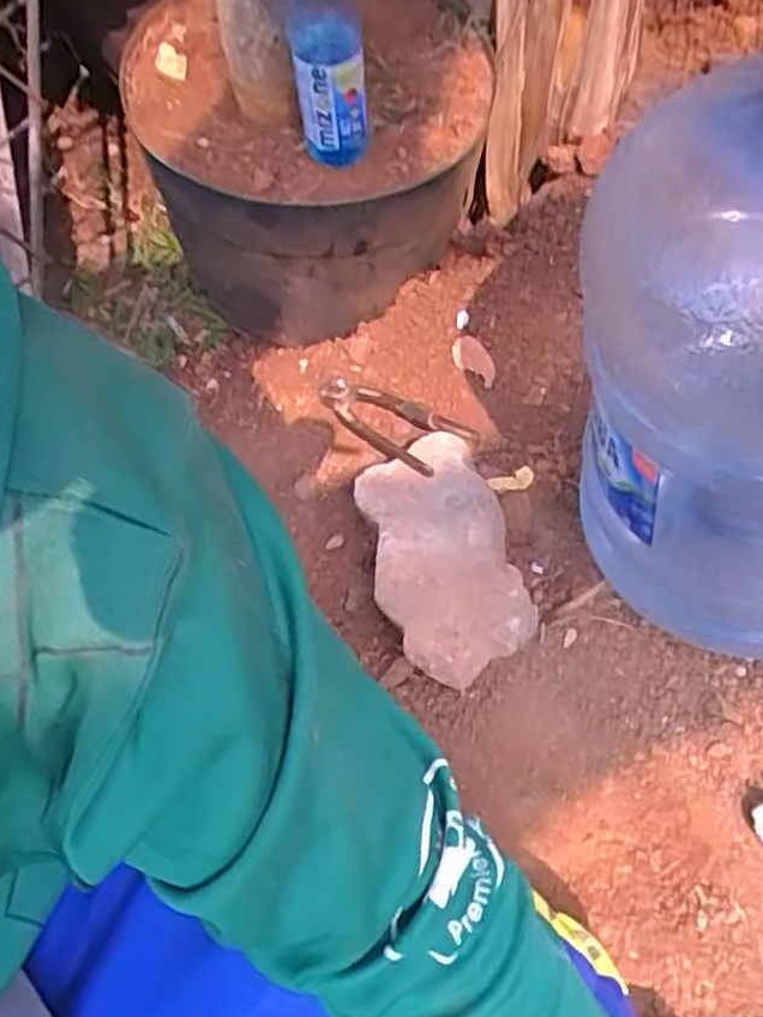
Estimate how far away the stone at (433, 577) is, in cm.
72.7
